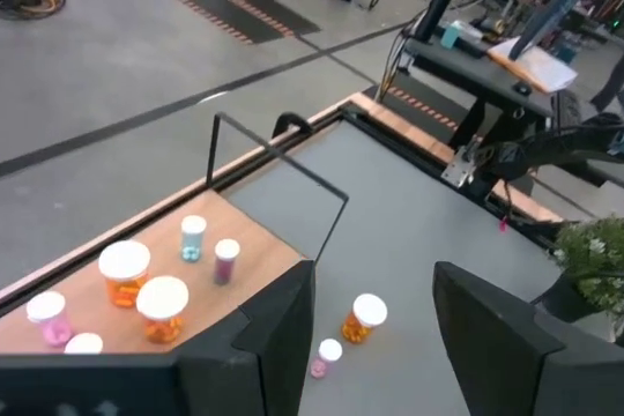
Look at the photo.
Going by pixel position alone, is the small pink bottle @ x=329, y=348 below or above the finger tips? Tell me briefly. The small pink bottle @ x=329, y=348 appears below the finger tips in the photo.
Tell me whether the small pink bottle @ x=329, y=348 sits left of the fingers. yes
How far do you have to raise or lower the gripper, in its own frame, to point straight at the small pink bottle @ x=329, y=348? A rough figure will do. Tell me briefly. Just 0.23 m down.
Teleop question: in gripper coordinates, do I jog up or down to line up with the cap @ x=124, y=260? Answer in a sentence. Go down.
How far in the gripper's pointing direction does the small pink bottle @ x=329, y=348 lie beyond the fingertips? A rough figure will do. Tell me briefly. 0.25 m more.
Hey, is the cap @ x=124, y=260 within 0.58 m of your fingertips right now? yes
